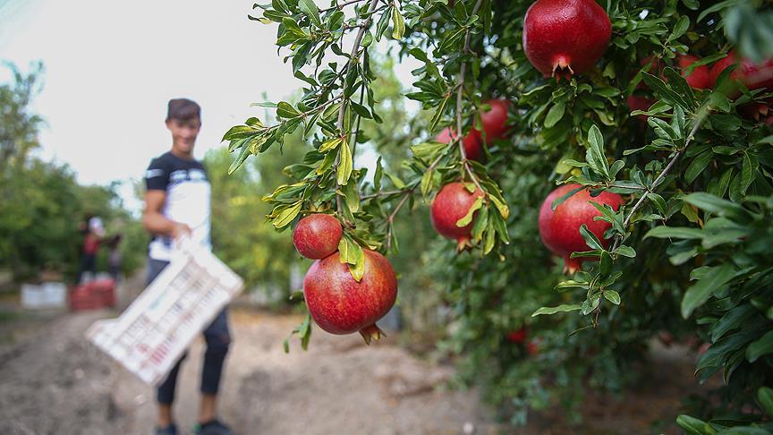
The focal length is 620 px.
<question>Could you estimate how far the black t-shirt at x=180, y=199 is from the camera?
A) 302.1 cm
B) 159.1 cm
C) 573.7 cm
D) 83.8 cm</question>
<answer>A) 302.1 cm</answer>
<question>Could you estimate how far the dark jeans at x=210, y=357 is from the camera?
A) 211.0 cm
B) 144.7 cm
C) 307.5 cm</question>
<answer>C) 307.5 cm</answer>
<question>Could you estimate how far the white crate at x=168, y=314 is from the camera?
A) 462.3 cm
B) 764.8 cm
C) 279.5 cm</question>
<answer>C) 279.5 cm</answer>
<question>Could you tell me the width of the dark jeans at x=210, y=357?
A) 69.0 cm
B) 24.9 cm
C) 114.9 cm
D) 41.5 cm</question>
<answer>D) 41.5 cm</answer>
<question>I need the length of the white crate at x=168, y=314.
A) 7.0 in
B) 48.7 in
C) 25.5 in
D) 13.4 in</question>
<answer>C) 25.5 in</answer>
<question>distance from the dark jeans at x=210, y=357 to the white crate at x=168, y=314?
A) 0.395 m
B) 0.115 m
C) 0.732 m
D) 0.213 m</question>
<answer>A) 0.395 m</answer>
